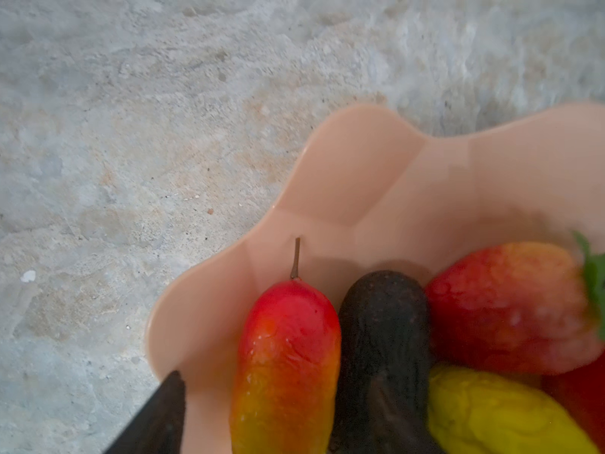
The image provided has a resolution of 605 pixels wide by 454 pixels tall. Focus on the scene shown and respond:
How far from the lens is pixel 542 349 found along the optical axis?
0.108 m

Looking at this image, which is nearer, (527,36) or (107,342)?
(107,342)

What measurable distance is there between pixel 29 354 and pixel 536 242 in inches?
11.02

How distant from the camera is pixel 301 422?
0.089m

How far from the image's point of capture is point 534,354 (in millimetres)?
109

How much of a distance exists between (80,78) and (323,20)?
166mm

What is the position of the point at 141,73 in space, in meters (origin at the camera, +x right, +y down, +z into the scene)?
(-0.108, -0.095, 0.167)

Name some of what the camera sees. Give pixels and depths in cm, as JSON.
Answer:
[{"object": "mango", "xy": [285, 354], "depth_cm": 9.2}, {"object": "fruit bowl", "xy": [387, 177], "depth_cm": 11.6}]

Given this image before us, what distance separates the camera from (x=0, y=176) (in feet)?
0.509

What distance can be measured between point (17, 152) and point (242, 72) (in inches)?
6.11

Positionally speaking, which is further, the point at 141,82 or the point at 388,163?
the point at 141,82

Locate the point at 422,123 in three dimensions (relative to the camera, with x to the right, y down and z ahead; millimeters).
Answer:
(78, -63, 173)

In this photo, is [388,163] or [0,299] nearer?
[388,163]

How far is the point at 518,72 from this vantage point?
0.181 m

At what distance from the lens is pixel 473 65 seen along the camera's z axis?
0.588 ft

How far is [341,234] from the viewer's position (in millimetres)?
131

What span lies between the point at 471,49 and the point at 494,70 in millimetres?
20

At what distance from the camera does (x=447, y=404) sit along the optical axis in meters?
0.108
